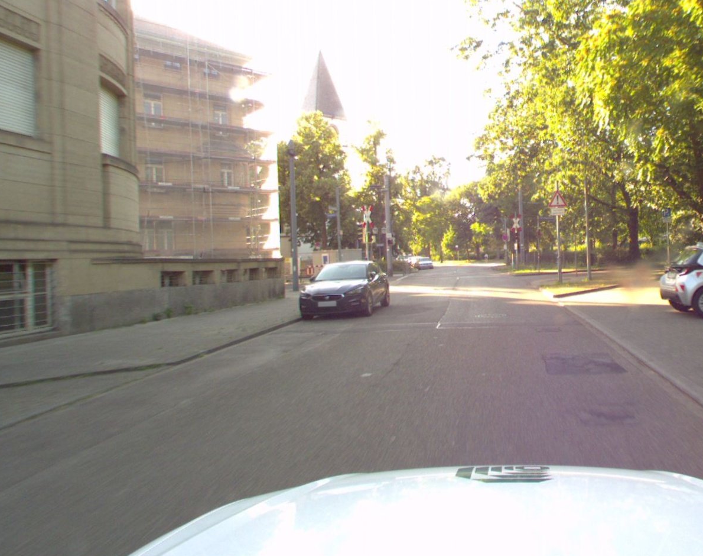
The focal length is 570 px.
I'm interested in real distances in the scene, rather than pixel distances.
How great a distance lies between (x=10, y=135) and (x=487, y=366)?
10121 mm

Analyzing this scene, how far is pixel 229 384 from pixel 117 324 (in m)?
7.77

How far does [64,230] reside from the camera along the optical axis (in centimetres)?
1351

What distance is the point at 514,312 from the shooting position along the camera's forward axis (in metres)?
14.1

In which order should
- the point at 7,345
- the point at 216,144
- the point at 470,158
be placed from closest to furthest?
1. the point at 7,345
2. the point at 470,158
3. the point at 216,144

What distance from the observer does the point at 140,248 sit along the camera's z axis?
16721 millimetres

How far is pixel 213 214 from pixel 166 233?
9.87 ft

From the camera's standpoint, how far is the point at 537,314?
44.0 feet

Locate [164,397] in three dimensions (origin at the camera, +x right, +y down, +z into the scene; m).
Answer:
(-2.03, 1.35, 7.48)

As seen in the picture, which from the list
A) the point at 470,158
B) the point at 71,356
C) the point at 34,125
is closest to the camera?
the point at 71,356

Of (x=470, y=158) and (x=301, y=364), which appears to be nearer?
(x=301, y=364)

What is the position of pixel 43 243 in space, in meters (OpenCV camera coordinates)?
(-5.68, -0.70, 12.96)

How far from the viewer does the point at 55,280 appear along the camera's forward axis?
13299mm

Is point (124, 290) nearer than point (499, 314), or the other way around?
point (499, 314)

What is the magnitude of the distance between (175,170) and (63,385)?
31267mm

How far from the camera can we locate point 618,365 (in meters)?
7.03

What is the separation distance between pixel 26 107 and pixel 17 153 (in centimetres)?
116

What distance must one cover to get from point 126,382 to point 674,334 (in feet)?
27.1

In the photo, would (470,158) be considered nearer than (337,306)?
No

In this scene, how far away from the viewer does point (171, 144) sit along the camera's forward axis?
39959 millimetres

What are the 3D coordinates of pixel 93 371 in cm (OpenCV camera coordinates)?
(-355, 131, 966)

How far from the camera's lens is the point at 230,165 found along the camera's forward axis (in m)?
41.8

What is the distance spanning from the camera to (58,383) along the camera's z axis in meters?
9.04
